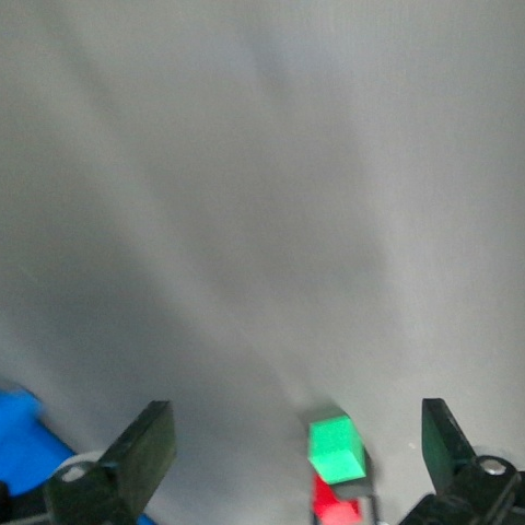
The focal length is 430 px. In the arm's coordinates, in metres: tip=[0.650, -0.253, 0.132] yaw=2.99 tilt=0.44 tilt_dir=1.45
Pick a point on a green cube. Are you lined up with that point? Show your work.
Green cube: pixel (336, 453)
Spot straight below the gripper: (306, 257)
Offset right in the image ≈ 0.018 m
Offset up in the image ≈ -0.160 m
Image right, in the arm's axes = (cos(yaw), sin(yaw)) = (cos(2.99), sin(2.99)) = (-0.989, 0.151)
Image up, in the arm's axes = (-sin(yaw), cos(yaw)) = (-0.151, -0.989)
Move = offset right * image right + offset up * image up = 0.018 * (-0.989, 0.151) + (-0.160) * (-0.151, -0.989) = (0.006, 0.161) m
Target = tip + move = (0.650, -0.253) + (0.006, 0.161) = (0.656, -0.092) m
Length of the move = sqrt(0.006^2 + 0.161^2) = 0.161 m
Lined up (within 0.02 m)? 0.161 >= 0.02, so no
